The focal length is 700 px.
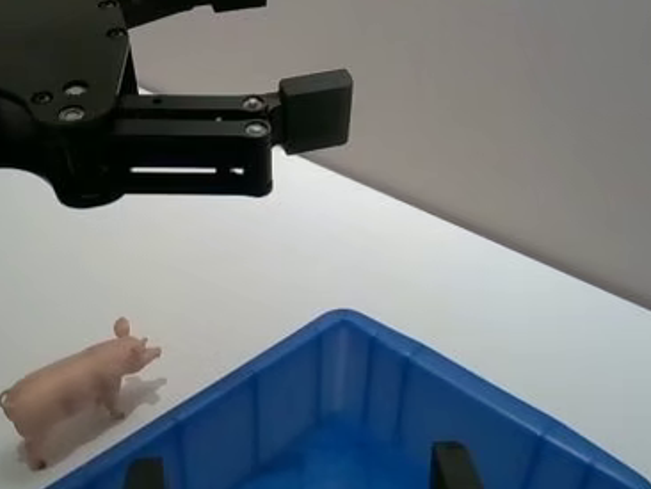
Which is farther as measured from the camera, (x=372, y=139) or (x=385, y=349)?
(x=372, y=139)

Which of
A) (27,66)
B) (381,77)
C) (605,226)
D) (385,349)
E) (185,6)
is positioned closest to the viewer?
(27,66)

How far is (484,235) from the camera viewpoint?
1.933 ft

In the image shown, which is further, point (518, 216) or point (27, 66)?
point (518, 216)

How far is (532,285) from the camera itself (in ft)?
1.726

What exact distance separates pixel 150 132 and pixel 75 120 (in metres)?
0.017

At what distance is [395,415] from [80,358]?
0.564 feet

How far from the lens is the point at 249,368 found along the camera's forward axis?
1.095 feet

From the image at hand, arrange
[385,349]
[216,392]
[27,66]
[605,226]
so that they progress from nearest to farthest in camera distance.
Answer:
[27,66]
[216,392]
[385,349]
[605,226]

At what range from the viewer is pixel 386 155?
2.076 ft

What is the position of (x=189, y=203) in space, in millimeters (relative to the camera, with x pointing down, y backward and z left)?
(-35, -612, 120)

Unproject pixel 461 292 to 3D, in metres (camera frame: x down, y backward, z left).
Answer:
(0.036, -0.517, -0.098)

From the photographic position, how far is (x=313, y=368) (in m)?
0.370

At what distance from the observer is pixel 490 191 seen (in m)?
0.575

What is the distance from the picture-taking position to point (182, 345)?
0.462 meters

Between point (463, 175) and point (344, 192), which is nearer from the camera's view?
point (463, 175)

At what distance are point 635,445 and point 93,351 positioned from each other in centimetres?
30.9

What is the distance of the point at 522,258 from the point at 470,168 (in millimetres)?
84

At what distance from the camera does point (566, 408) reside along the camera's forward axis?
1.389 feet

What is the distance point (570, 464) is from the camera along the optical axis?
0.990 ft

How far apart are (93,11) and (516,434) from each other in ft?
0.809

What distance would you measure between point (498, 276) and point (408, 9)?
0.219 meters

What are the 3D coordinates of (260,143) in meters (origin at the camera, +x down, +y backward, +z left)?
(-0.023, -0.165, 0.015)
